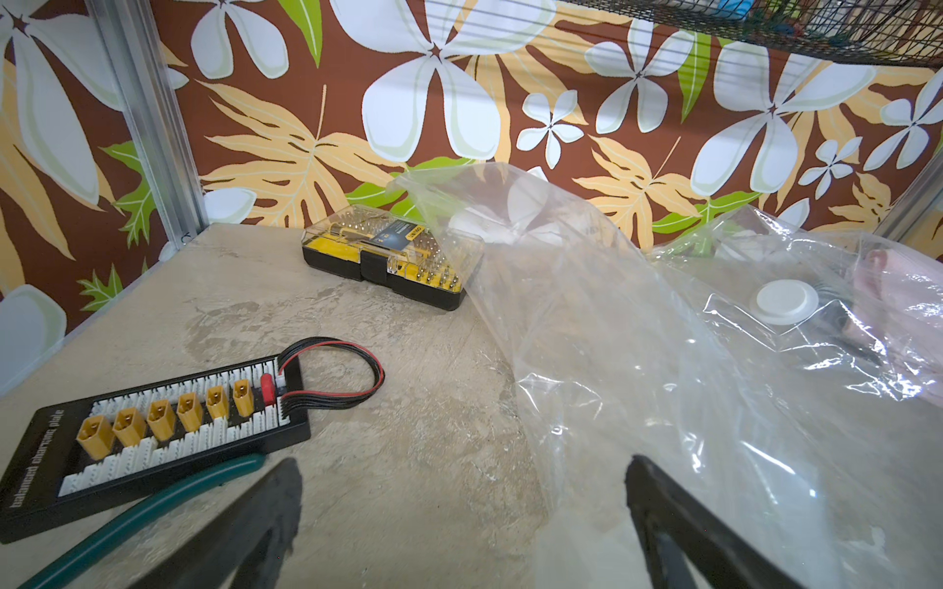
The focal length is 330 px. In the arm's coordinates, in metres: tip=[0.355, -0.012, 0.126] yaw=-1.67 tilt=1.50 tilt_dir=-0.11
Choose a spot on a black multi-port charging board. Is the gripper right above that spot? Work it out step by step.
Black multi-port charging board: at (93, 459)
Where the gripper would land: below the image
Offset right in the image: about -0.193 m
Offset up in the image: about 0.053 m
Image right, in the arm's axes = (cos(yaw), sin(yaw)) = (cos(-1.67), sin(-1.67)) = (-0.099, -0.995)
Image up, in the arm's axes = (-sin(yaw), cos(yaw)) = (0.995, -0.099)
Move = offset right * image right + offset up * image up = -0.193 * (-0.099, -0.995) + 0.053 * (0.995, -0.099) = (0.072, 0.187) m
New position = tip + move = (0.355, -0.012) + (0.072, 0.187) = (0.427, 0.175) m
Distance to move = sqrt(0.072^2 + 0.187^2) = 0.200 m
Lined up (within 0.02 m)? 0.200 >= 0.02, so no
